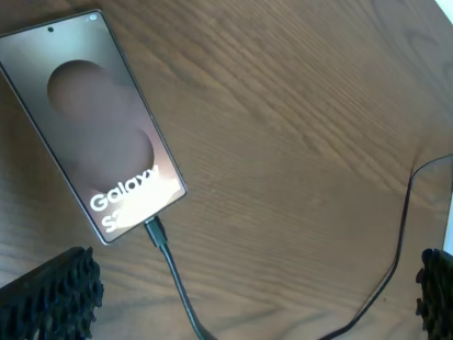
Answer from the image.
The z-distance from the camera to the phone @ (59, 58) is 246 millimeters.
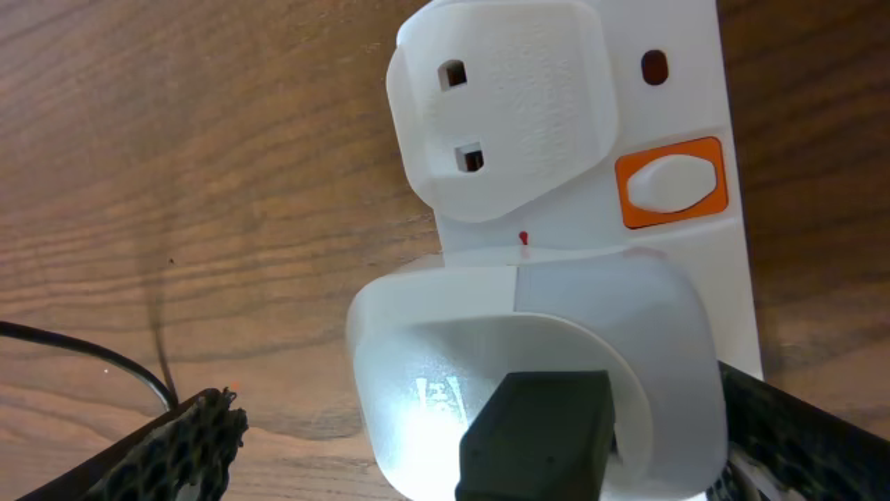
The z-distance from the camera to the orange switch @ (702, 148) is 90 millimeters.
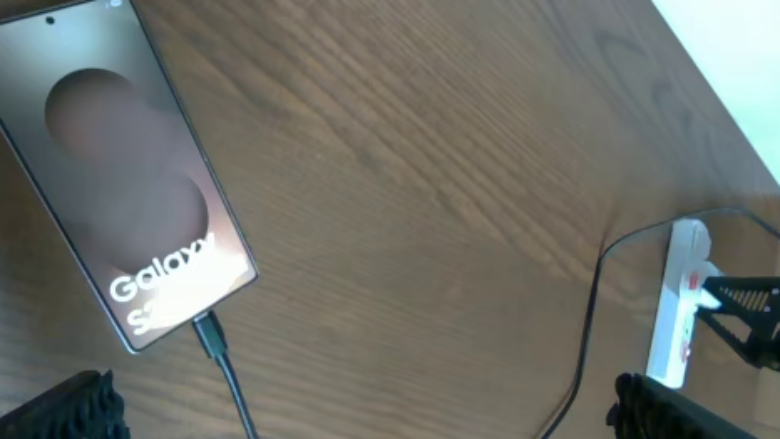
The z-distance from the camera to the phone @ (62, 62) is 242 millimeters.
